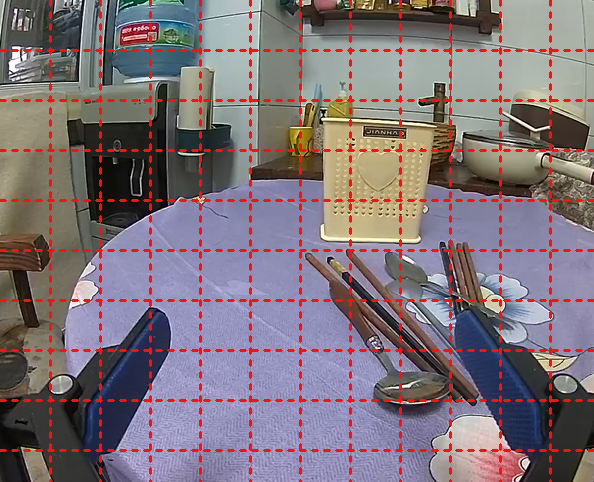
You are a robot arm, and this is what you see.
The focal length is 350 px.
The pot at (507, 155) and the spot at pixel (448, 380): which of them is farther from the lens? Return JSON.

{"result": "pot at (507, 155)"}

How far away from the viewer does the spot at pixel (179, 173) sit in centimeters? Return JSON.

{"result_cm": 93.2}

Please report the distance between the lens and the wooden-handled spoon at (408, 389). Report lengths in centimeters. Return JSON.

{"result_cm": 18.8}

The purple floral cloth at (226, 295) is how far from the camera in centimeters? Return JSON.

{"result_cm": 31.7}

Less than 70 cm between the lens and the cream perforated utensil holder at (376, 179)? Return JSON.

{"result": true}

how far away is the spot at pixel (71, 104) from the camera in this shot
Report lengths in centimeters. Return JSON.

{"result_cm": 84.7}

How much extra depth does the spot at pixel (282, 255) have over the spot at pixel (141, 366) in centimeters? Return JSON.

{"result_cm": 31.5}

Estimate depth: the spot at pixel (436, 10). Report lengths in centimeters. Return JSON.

{"result_cm": 97.2}

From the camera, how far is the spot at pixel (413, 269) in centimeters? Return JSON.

{"result_cm": 35.0}

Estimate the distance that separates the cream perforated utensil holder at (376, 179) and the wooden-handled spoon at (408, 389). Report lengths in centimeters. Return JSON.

{"result_cm": 28.6}

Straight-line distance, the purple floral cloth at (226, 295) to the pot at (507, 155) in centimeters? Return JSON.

{"result_cm": 79.2}

